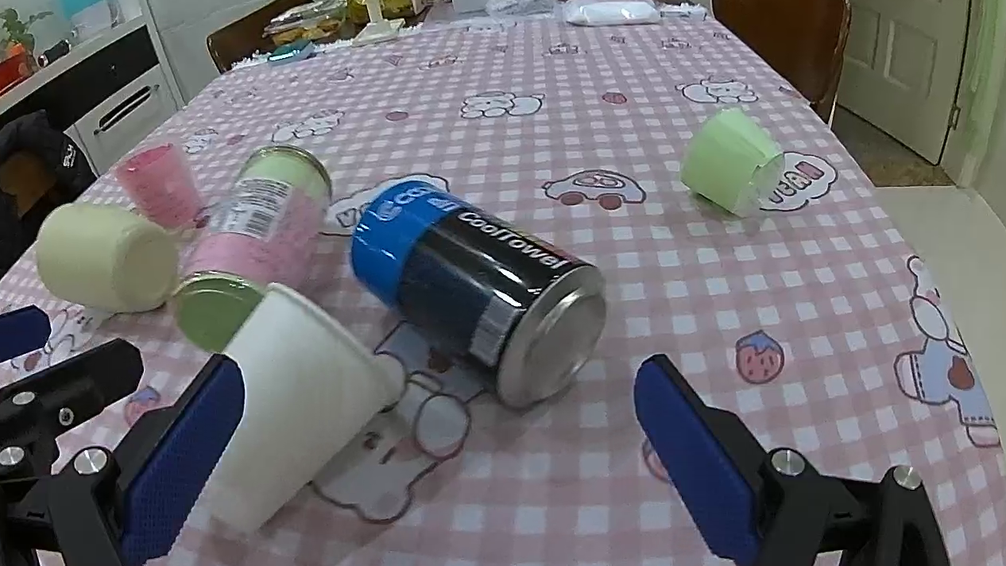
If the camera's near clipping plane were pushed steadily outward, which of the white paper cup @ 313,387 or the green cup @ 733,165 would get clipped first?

The white paper cup

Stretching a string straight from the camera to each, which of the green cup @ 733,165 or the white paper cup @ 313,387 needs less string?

The white paper cup

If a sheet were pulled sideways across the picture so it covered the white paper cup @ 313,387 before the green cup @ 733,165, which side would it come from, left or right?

Left

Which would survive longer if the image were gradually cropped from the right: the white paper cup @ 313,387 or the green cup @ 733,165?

The white paper cup

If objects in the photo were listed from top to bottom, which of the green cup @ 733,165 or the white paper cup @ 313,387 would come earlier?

The green cup

